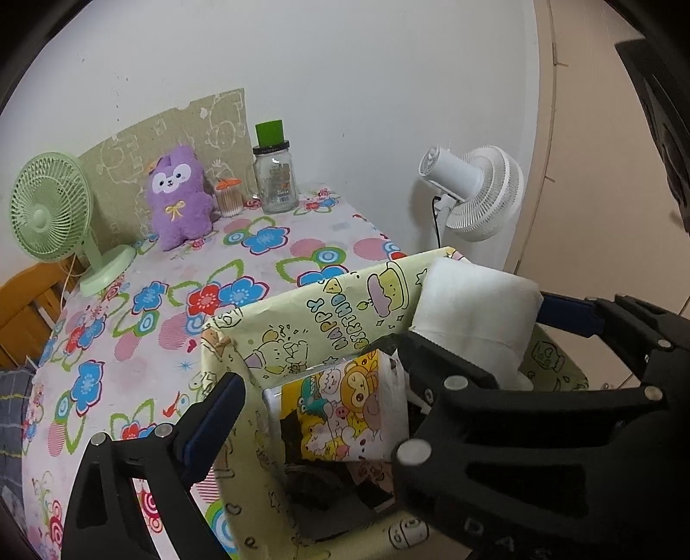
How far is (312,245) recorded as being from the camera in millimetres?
397

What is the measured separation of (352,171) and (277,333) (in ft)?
1.956

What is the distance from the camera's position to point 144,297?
0.330m

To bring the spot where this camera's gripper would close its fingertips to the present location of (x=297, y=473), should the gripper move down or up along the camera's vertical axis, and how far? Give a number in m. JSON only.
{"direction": "down", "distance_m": 0.068}

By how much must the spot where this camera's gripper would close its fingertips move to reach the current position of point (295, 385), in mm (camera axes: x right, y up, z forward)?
(-30, -13, 15)

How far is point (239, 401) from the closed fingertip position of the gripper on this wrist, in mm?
55

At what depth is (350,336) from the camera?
20.4cm

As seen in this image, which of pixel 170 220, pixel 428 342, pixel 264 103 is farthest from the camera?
pixel 264 103

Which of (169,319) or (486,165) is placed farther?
(486,165)

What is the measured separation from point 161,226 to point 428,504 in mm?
559

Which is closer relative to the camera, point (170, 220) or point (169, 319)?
point (169, 319)

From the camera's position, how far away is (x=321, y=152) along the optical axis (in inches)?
22.83

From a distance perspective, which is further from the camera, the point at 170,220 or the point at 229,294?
the point at 170,220

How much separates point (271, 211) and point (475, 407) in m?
0.516

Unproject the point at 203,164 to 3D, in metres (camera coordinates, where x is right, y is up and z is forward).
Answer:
(-0.329, 0.311, 0.482)

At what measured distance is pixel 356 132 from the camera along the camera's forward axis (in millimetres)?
574

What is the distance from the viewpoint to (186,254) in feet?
1.362

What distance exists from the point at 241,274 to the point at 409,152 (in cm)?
59.3

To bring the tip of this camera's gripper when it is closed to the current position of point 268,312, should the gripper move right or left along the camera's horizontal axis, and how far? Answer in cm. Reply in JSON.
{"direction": "left", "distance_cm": 5.0}

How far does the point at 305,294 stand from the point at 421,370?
10.1cm

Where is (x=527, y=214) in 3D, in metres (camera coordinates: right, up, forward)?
(0.777, 0.375, 0.917)

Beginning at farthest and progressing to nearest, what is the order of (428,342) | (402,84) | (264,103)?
(402,84) → (264,103) → (428,342)

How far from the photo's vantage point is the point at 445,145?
0.680 meters

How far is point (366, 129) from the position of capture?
577mm

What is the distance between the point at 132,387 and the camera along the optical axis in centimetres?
21.7

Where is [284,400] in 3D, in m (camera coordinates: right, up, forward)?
(-0.037, -0.058, 0.146)

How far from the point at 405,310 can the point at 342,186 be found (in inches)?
21.67
